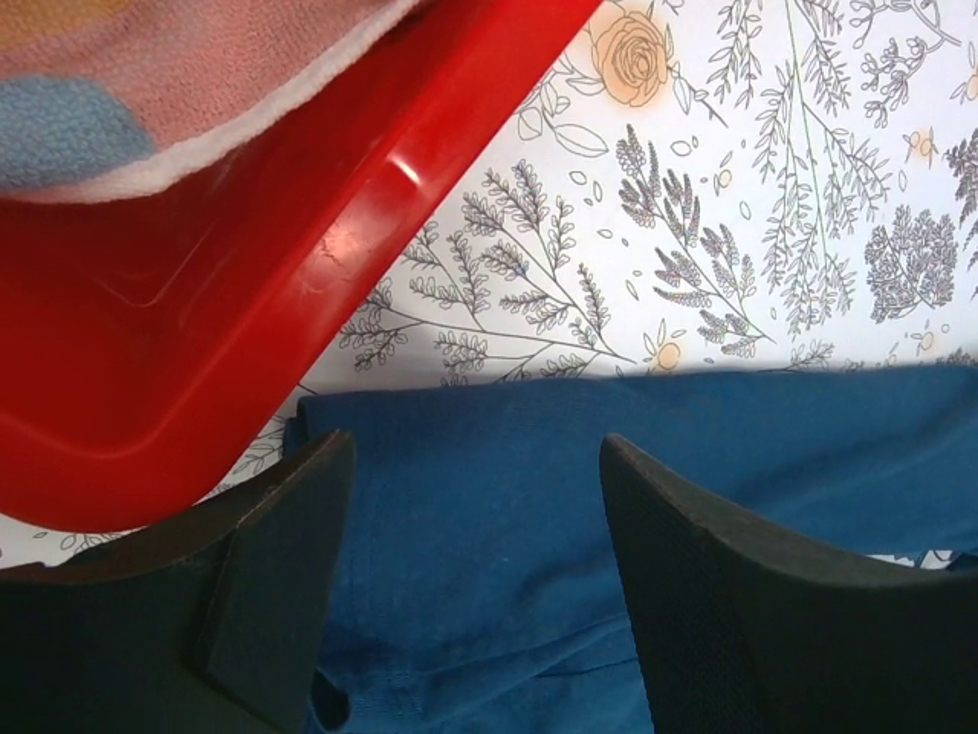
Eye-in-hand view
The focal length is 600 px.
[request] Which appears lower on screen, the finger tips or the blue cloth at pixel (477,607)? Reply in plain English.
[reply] In the image, the blue cloth at pixel (477,607) appears lower than the finger tips.
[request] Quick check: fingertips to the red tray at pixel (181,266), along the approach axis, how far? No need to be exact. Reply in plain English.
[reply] For the fingertips to be even with the red tray at pixel (181,266), the arm must advance 3 cm.
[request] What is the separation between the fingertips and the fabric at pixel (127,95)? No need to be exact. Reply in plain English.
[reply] The fabric at pixel (127,95) lies roughly 10 cm from the fingertips.
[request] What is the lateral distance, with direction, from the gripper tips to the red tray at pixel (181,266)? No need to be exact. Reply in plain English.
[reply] Taken left-right from the claw, the red tray at pixel (181,266) is located 7 cm left.
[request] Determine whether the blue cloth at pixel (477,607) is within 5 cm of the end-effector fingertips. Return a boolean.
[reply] false
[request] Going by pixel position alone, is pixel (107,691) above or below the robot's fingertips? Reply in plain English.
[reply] Pixel (107,691) appears below the robot's fingertips in the image.
